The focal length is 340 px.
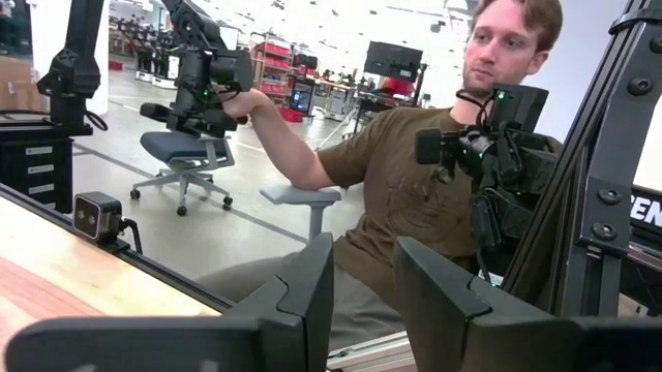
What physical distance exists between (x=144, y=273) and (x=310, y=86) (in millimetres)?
4330

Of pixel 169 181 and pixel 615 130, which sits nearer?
pixel 615 130

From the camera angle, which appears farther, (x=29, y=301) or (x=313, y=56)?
(x=313, y=56)

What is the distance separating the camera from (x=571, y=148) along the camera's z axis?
0.621 feet

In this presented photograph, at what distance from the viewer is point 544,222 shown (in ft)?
0.634

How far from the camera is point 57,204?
734 millimetres

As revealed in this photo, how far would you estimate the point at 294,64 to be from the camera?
441.4 centimetres

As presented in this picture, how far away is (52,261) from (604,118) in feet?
1.591

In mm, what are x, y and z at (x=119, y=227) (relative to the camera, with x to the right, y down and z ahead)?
(-260, 47, 403)

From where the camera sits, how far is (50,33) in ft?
10.602

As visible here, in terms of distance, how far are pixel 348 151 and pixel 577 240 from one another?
56.5cm

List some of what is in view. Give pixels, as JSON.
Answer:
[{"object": "seated person", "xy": [414, 176]}]

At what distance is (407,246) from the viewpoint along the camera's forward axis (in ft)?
0.313

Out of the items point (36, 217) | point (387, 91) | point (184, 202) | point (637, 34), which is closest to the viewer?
point (637, 34)

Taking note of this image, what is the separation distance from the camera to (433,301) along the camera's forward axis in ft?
0.239

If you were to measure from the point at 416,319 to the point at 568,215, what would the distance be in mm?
129

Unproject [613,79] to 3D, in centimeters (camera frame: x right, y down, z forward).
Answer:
(14.2, -5.6, 16.8)

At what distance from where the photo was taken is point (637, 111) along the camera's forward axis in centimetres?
16.1
